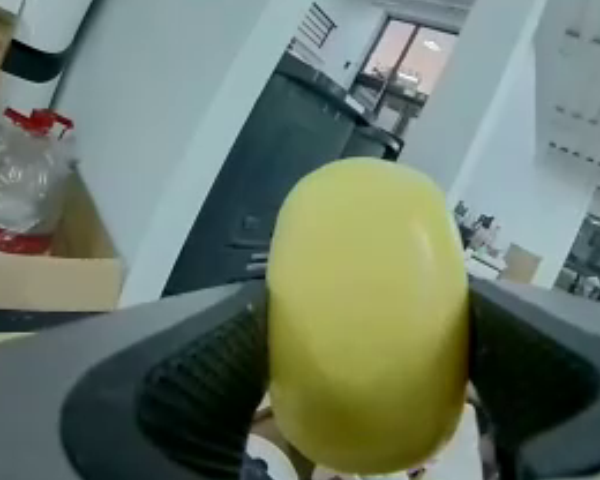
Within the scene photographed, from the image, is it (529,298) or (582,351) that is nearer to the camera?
(582,351)

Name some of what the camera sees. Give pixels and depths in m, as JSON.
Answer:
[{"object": "soap", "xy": [368, 312], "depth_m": 0.108}]

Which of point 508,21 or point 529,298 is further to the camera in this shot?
point 508,21

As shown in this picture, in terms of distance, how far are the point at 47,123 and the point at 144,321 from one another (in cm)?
95.6

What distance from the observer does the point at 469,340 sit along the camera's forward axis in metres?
0.112

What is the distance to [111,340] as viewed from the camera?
0.085m

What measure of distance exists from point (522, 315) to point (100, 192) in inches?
35.93

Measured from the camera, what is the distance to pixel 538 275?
5.250 m

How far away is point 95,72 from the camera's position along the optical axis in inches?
38.00

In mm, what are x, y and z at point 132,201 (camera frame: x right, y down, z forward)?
(-345, -63, 715)

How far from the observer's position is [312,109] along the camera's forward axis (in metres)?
0.998

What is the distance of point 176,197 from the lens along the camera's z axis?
0.665m

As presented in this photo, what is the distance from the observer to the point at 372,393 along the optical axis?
11.2cm

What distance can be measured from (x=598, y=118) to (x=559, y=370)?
191.76 inches

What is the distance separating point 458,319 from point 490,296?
0.043 ft

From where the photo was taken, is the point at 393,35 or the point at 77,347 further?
the point at 393,35

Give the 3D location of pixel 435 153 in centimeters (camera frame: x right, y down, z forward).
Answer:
(48.8, -29.7, 117.8)

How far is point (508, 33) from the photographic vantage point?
3.254 ft
